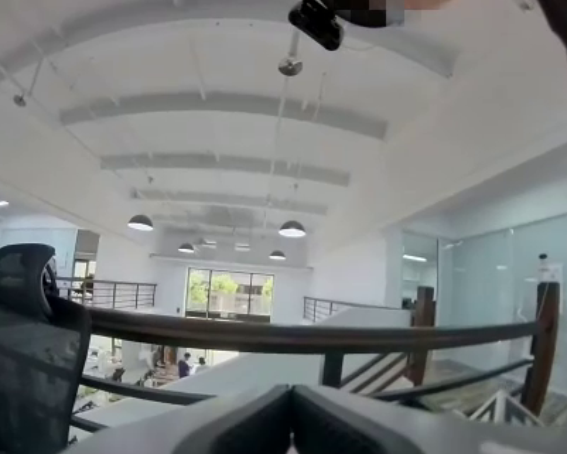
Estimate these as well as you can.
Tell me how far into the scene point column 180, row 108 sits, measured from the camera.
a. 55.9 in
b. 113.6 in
b

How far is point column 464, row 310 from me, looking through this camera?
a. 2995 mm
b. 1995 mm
a

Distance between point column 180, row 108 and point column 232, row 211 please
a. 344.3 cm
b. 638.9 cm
a

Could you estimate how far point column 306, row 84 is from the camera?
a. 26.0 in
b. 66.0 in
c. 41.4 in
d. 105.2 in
d

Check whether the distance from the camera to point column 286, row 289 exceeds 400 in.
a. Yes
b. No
b

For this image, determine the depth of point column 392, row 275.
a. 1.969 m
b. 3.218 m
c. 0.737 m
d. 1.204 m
b

